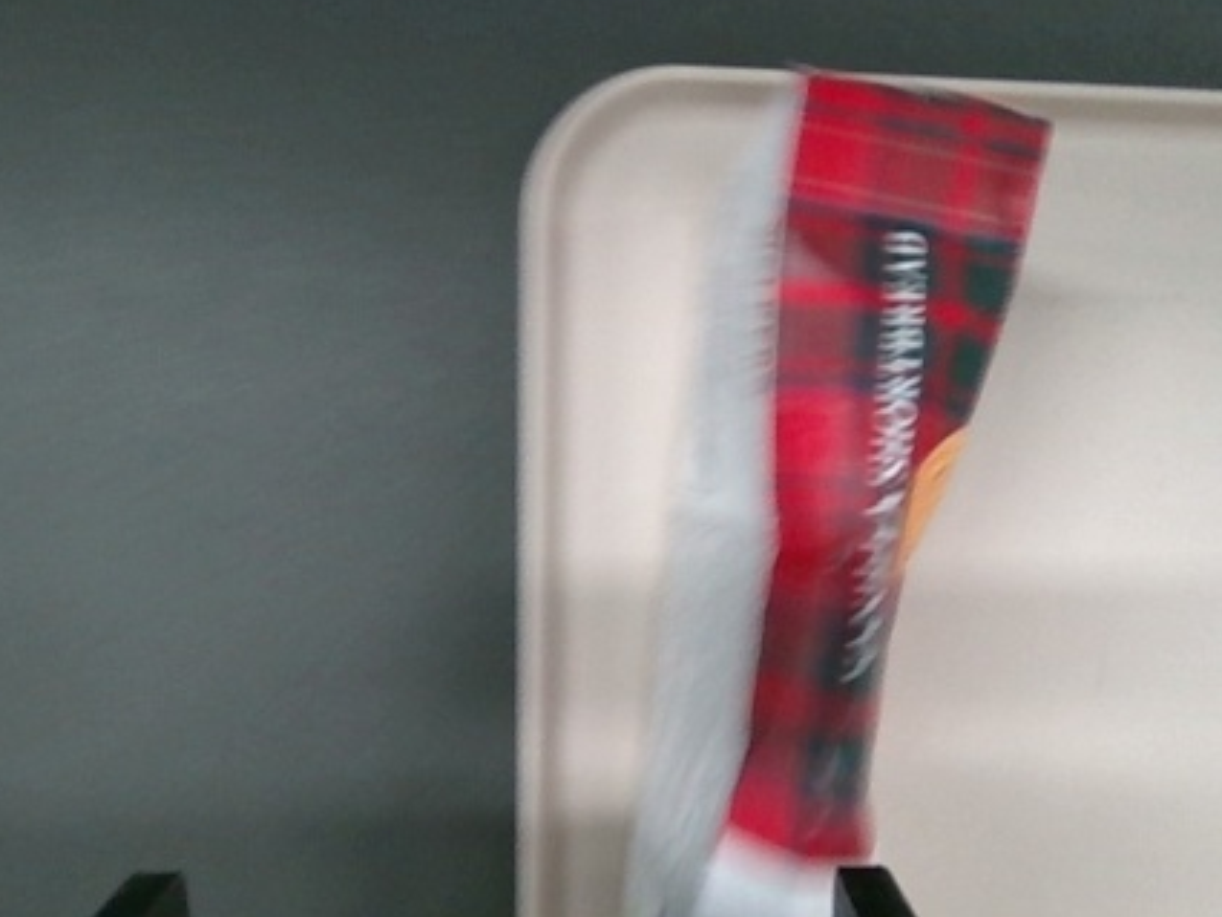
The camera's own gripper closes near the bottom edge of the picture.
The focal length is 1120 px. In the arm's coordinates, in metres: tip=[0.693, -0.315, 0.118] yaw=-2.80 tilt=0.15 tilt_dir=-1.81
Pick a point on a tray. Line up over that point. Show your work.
Tray: pixel (1188, 780)
Spot straight below the gripper: (496, 721)
Gap right in the picture ≈ 0.176 m
Gap up in the picture ≈ -0.021 m
Picture right, in the arm's axes = (cos(yaw), sin(yaw)) = (cos(-2.80), sin(-2.80)) = (-0.942, -0.335)
Picture up, in the arm's axes = (-sin(yaw), cos(yaw)) = (0.335, -0.942)
Move = gap right × picture right + gap up × picture up = 0.176 × (-0.942, -0.335) + (-0.021) × (0.335, -0.942) = (-0.173, -0.039) m
New position = tip + move = (0.693, -0.315) + (-0.173, -0.039) = (0.520, -0.354) m
Length of the move = √((-0.173)² + (-0.039)²) = 0.177 m
Lined up already (within 0.02 m)? 0.177 ≥ 0.02, so no
